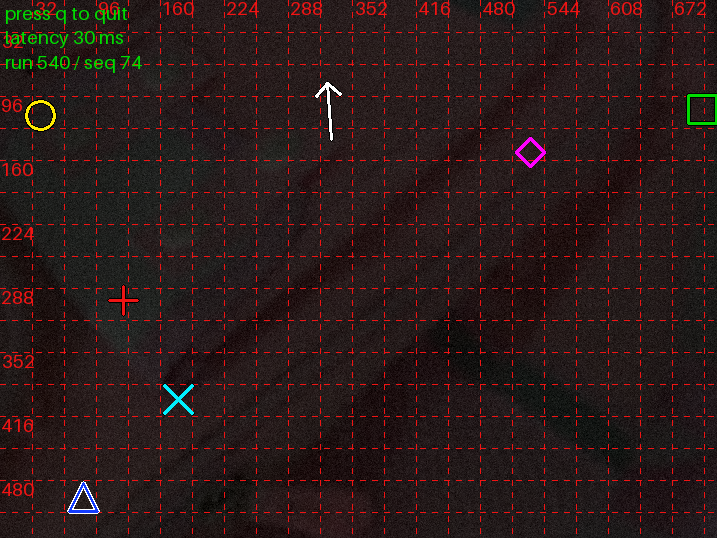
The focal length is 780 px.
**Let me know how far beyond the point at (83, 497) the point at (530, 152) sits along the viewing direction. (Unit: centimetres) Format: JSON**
{"value_cm": 3.5}

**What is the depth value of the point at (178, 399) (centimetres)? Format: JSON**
{"value_cm": 17.7}

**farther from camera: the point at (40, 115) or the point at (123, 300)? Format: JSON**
{"value": "point at (40, 115)"}

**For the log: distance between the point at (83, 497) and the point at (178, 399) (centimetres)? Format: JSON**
{"value_cm": 3.1}

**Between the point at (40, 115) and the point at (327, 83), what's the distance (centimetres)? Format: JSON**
{"value_cm": 9.3}

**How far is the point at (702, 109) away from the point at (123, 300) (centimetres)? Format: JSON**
{"value_cm": 16.6}

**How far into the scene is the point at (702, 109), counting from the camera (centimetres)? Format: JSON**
{"value_cm": 22.5}

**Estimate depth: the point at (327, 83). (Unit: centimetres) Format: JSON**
{"value_cm": 22.8}

